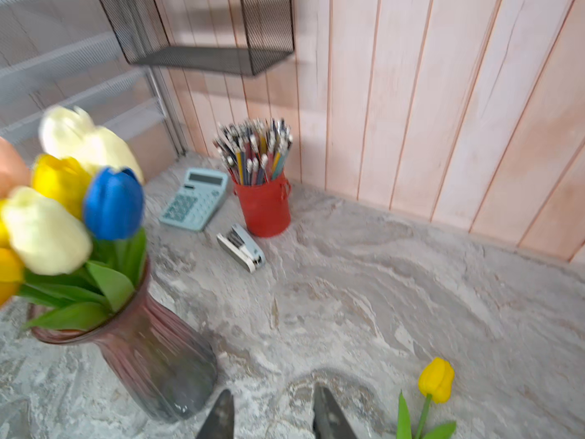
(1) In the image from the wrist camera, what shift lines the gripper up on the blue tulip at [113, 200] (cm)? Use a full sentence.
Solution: Lining up the fingers on the blue tulip at [113, 200] means moving them 9.7 cm to the left and 3.6 cm up.
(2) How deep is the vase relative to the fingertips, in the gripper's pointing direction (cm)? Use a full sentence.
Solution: The remaining forward travel before the fingers are even with the vase is 14.2 cm.
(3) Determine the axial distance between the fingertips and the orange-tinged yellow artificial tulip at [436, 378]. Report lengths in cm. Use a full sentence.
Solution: The fingertips would come level with the orange-tinged yellow artificial tulip at [436, 378] after a forward move of 16.0 cm.
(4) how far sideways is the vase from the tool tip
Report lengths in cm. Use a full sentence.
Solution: Laterally, the vase lies away from the gripper tips by 12.1 cm to the left.
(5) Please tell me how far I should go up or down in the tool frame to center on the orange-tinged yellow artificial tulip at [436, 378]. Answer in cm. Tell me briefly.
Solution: You'd move 18.0 cm down.
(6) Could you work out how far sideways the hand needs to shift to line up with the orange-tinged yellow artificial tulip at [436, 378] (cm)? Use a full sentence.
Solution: In the left-right direction, the orange-tinged yellow artificial tulip at [436, 378] is displaced from the claw by 18.0 cm to the right.
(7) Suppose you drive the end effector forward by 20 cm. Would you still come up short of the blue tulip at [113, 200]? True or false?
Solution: False.
